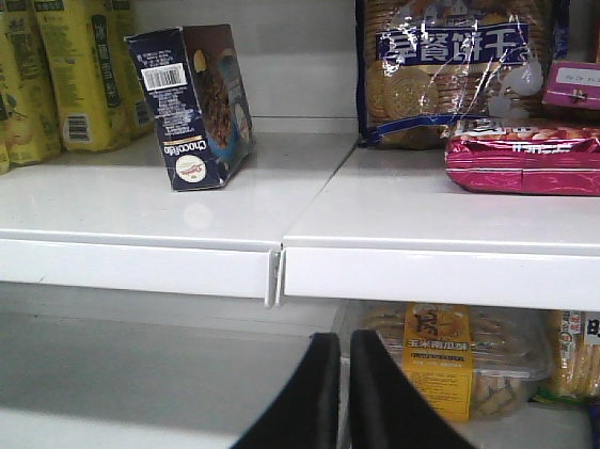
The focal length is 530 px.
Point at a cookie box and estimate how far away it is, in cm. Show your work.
Position in the image: (186, 64)
Edges: (176, 27), (214, 186)
Size in pixels = √((214 - 176)² + (186 - 27)²) = 163 px
Real size ≈ 11.8 cm
Depth = focal length × real size / size in pixels = 530 × 11.8 / 163 = 38.4 cm
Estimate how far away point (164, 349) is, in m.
0.754
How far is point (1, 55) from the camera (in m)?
0.486
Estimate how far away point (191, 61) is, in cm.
39.4
